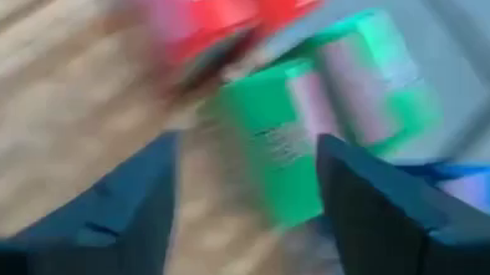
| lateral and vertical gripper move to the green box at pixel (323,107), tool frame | 0.044 m right / 0.026 m down |
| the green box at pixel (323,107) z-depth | 0.199 m |
